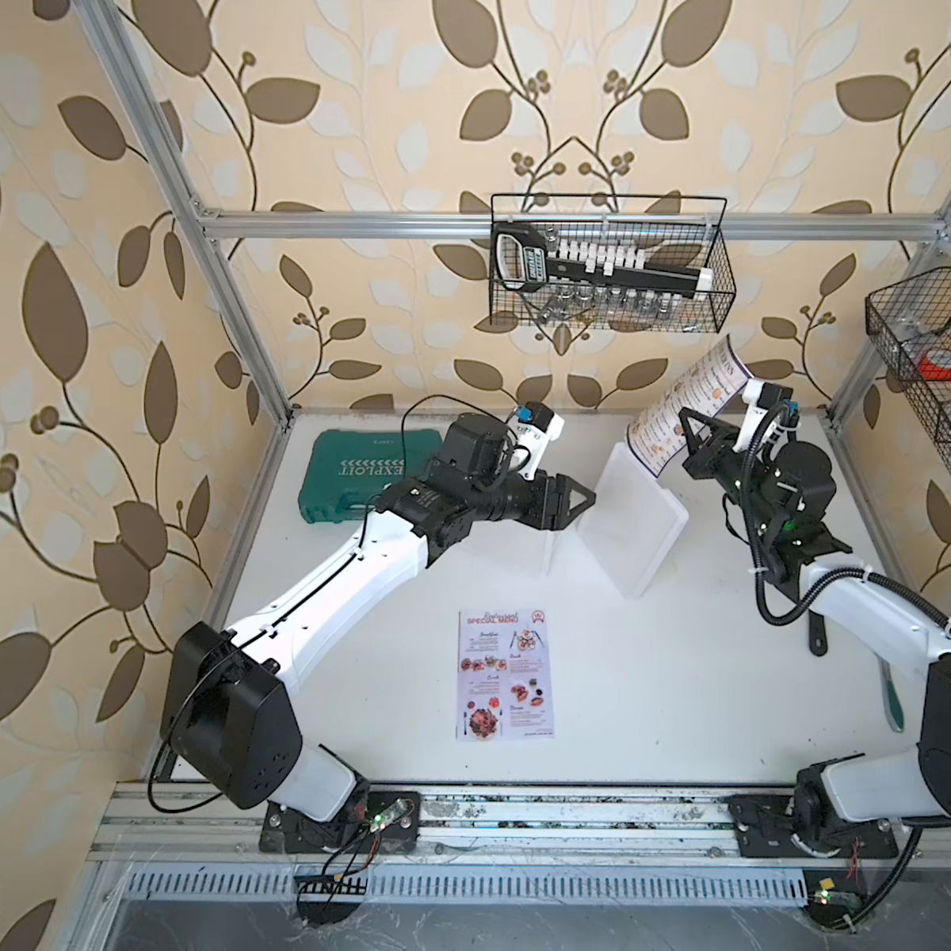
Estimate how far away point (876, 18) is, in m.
0.741
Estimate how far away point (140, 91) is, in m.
0.788
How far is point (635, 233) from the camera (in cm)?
92.5
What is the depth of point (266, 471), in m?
1.200
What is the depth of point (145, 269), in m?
0.840
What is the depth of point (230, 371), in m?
1.086
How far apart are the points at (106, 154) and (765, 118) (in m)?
0.896
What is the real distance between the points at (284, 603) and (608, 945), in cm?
56.8
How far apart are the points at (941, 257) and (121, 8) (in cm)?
121.5
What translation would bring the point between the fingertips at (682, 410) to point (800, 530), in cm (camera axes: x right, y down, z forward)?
10.0, 15.2, -12.9
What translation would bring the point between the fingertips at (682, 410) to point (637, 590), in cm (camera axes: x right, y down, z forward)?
-3.6, 27.5, 13.5
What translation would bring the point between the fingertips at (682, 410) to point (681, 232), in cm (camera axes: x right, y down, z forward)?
3.2, -29.3, 12.2
